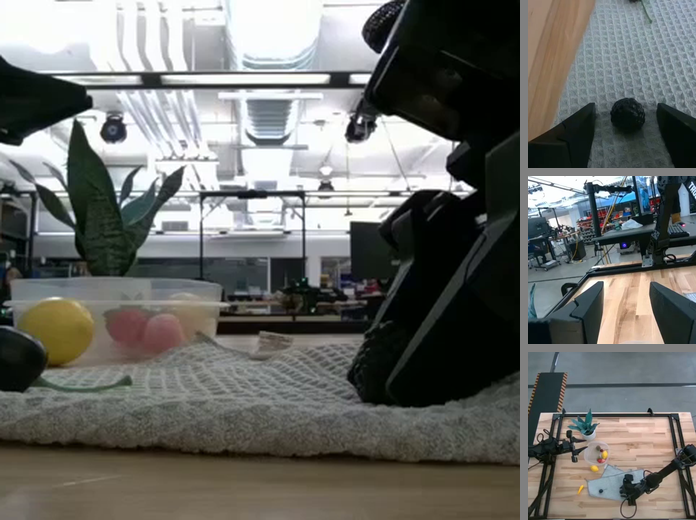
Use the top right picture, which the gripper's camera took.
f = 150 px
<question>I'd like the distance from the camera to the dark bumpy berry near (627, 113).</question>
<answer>3.6 inches.</answer>
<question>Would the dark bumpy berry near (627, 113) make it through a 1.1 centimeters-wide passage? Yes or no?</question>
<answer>No.</answer>
